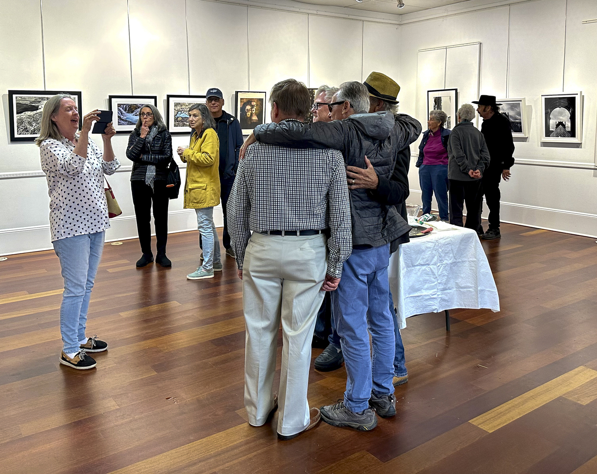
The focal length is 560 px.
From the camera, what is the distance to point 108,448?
306cm

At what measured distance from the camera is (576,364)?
13.4 ft

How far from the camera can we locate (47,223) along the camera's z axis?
7836mm

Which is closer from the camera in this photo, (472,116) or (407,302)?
(407,302)

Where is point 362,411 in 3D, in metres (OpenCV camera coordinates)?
(0.37, 1.01, 3.25)

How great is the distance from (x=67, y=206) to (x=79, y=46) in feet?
15.8

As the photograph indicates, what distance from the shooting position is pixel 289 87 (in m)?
2.82

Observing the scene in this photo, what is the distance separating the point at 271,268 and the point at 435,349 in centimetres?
209

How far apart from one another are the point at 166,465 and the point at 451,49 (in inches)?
371

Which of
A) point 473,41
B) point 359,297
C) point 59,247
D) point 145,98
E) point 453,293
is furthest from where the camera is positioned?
point 473,41

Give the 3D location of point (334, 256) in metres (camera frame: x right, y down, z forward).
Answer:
(0.19, 0.10, 2.92)

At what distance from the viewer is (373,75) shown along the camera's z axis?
3248 mm

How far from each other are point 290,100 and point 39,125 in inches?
234

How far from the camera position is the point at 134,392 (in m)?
3.71

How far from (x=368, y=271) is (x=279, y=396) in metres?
0.84

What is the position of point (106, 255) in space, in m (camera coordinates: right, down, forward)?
(-2.52, 0.24, 7.39)

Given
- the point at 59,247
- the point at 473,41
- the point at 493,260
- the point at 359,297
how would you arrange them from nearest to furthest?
the point at 359,297 < the point at 59,247 < the point at 493,260 < the point at 473,41

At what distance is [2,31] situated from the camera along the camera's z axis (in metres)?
7.14

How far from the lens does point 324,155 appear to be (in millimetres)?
2822

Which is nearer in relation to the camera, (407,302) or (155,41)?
(407,302)

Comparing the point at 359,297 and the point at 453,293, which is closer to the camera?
the point at 359,297

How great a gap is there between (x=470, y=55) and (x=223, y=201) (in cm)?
562

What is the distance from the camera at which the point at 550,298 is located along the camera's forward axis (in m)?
5.58
